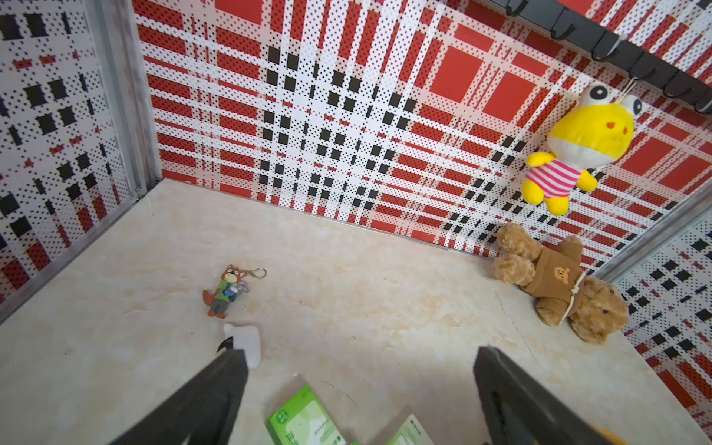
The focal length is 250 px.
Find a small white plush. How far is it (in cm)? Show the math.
Location: (241, 336)
Endpoints: (223, 340), (260, 349)
Apparent size = sqrt((260 - 223)**2 + (349 - 340)**2) = 38 px
Real size ~ 4.5 cm
Depth = focal length * real size / apparent size = 250 * 4.5 / 38 = 29.6 cm
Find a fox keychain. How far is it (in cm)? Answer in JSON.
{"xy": [231, 288], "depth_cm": 36.7}
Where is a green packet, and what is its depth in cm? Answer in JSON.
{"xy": [300, 424], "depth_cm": 26.9}
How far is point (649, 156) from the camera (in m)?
0.55
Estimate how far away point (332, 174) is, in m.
0.57
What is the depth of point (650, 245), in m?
0.66
